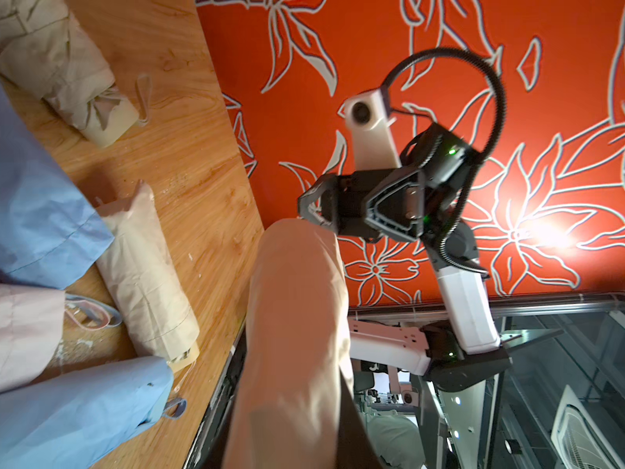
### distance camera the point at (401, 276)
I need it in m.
about 0.812 meters

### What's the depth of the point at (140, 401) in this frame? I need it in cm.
about 21.5 centimeters

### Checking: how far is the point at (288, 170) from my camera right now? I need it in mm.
about 698 millimeters

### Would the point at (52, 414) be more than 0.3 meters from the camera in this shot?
no

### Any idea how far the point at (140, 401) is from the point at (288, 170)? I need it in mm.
about 571 millimeters

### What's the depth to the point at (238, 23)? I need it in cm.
about 55.7 centimeters

